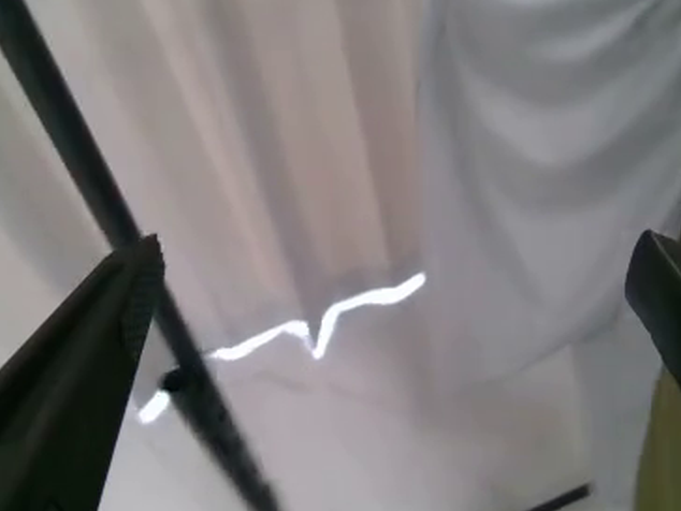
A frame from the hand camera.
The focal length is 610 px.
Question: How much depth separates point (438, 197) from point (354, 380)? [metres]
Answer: Roughly 0.76m.

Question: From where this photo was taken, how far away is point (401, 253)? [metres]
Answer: Roughly 1.48m.

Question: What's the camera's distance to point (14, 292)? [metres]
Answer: Roughly 1.19m.

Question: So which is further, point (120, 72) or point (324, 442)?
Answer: Point (324, 442).

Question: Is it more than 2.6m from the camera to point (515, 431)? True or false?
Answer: False.

